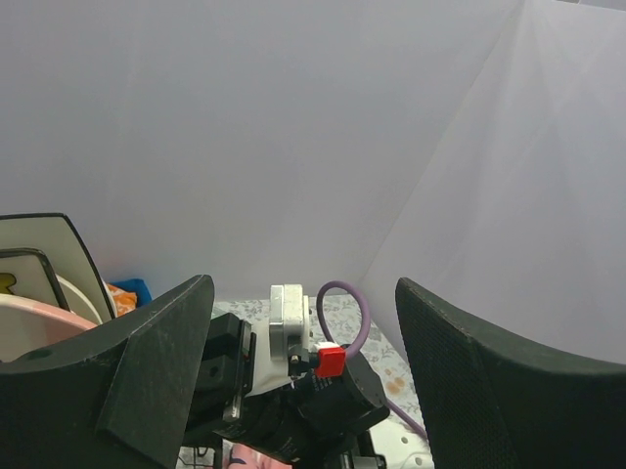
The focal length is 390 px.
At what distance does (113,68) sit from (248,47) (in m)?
0.243

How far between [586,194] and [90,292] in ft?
2.992

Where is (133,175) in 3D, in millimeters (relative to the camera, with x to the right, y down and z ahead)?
(-341, -125, 759)

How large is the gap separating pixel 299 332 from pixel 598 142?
835 millimetres

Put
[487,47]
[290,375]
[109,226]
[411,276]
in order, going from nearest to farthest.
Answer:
1. [290,375]
2. [109,226]
3. [487,47]
4. [411,276]

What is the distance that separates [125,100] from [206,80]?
0.150 meters

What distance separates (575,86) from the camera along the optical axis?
80.8 centimetres

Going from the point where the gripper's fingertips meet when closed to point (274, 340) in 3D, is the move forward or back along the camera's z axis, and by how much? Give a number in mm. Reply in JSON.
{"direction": "forward", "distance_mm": 94}

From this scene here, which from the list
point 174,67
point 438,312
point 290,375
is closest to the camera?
point 438,312

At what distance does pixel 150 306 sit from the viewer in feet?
0.351

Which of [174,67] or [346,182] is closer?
[174,67]

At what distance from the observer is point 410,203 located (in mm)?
1171

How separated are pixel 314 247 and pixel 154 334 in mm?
1019

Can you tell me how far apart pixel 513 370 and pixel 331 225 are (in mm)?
1028

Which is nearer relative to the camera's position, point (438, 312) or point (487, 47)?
point (438, 312)

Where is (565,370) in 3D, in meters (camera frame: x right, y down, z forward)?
(0.039, 0.020, 0.057)

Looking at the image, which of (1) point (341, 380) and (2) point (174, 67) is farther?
(2) point (174, 67)

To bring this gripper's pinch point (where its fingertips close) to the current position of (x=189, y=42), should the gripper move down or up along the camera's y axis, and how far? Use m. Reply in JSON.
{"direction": "up", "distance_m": 0.363}

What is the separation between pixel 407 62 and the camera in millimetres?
893

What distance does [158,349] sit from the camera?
0.317 ft

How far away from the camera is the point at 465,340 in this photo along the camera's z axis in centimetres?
8.5

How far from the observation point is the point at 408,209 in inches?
46.22

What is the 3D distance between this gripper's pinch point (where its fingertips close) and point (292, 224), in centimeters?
87.6

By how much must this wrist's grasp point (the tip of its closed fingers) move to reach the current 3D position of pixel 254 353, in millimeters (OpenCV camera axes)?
(-36, 68, 137)

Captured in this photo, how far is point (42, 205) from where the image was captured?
713mm

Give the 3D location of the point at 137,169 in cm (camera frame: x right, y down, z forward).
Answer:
(-33.3, -13.6, 75.7)

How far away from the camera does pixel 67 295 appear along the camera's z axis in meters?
0.384
